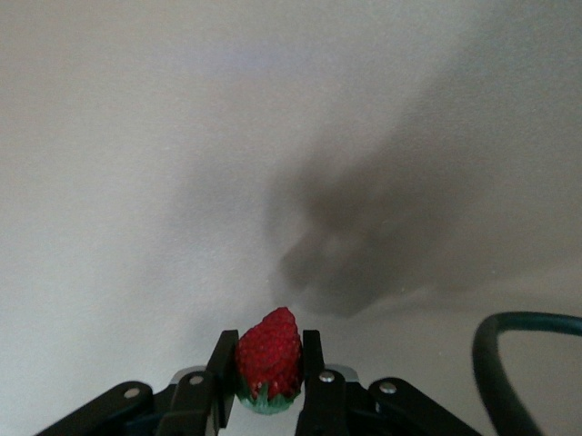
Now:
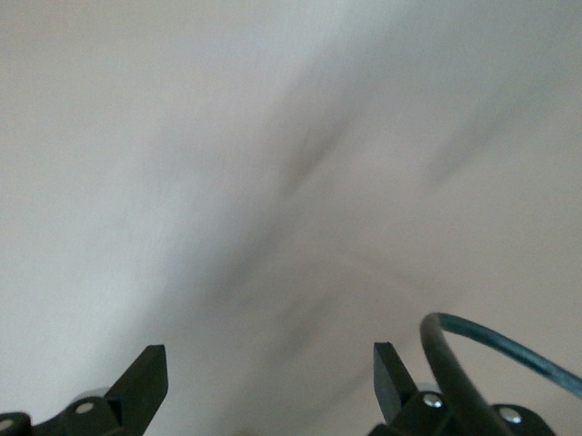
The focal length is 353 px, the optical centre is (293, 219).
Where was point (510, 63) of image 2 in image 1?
out of view
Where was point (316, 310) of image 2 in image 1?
out of view
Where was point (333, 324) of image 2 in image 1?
out of view
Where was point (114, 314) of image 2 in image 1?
out of view
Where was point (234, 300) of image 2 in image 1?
out of view
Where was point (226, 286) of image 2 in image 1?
out of view
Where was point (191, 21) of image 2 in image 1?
out of view
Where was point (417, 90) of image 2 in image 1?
out of view
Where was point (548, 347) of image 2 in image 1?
out of view
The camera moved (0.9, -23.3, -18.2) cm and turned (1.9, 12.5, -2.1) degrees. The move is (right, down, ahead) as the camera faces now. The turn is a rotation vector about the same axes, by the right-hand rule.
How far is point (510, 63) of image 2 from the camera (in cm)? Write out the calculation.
Same point in image 1: out of view, so can't triangulate
Depth by eye ≈ 20.7 cm
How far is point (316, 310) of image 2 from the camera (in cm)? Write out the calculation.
Same point in image 1: out of view, so can't triangulate
Depth by eye ≈ 27.4 cm
